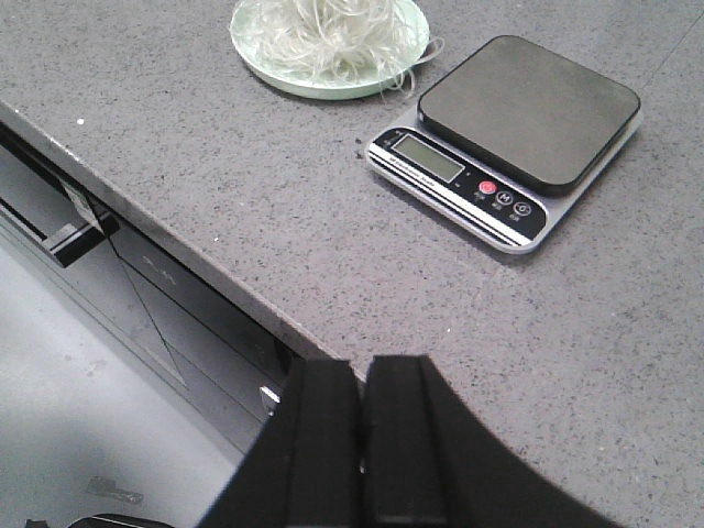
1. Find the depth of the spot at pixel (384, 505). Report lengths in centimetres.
Around 8 cm
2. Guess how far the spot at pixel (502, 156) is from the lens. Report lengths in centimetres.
Around 39 cm
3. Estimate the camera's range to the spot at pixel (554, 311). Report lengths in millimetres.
Around 358 mm
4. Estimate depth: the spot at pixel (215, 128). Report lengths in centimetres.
Around 45 cm
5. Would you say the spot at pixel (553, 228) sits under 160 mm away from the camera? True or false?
False
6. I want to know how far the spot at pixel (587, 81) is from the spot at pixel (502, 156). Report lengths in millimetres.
Around 121 mm
